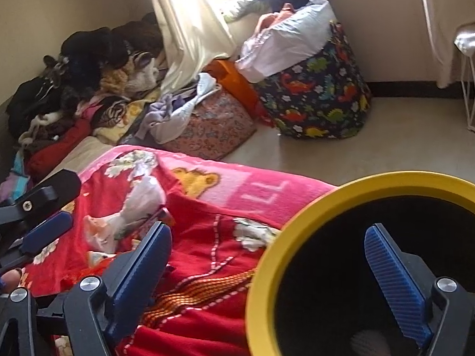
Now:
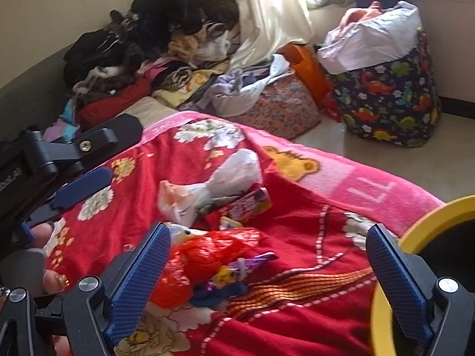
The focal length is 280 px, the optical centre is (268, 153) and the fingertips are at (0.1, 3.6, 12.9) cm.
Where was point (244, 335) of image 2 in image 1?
[153, 339]
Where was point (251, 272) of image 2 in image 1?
[158, 284]
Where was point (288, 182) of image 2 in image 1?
[186, 199]
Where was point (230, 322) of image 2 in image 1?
[141, 329]
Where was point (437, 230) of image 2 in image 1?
[319, 220]
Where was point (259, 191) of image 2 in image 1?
[161, 211]
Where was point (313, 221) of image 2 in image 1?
[209, 231]
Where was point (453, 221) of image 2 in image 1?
[339, 209]
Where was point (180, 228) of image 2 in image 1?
[99, 255]
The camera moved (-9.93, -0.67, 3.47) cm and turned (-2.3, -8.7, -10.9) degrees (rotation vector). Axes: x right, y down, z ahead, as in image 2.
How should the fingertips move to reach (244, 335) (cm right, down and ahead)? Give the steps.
Match in image 1: (153, 339)
Lens distortion: too large to triangulate
Depth by eye ≈ 22.4 cm
Right of the camera ≈ -2.3 cm
Down from the camera ≈ 17.3 cm
From the fingertips = (right, down, depth) − fingertips = (-2.3, 17.3, 22.4) − (0.1, 3.6, 12.9) = (-2.4, 13.7, 9.5) cm
Would the fingertips close on that exact spot? no
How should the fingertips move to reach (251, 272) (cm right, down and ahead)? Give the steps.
Match in image 1: (158, 284)
Lens distortion: too large to triangulate
Depth by eye ≈ 28.7 cm
Right of the camera ≈ -1.9 cm
Down from the camera ≈ 13.1 cm
From the fingertips = (right, down, depth) − fingertips = (-1.9, 13.1, 28.7) − (0.1, 3.6, 12.9) = (-2.0, 9.5, 15.8) cm
Would the fingertips close on that exact spot? no
